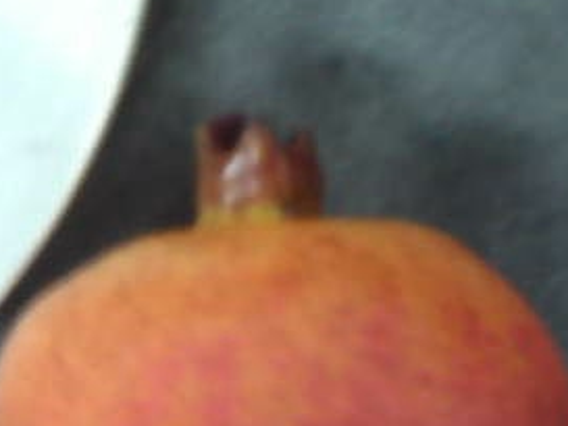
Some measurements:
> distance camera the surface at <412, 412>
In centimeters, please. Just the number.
8.9
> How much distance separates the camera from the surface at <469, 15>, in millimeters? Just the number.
152
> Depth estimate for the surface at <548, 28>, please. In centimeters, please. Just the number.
15.0
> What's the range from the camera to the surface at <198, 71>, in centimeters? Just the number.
15.9
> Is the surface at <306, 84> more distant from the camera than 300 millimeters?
No.
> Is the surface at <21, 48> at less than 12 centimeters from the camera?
No.
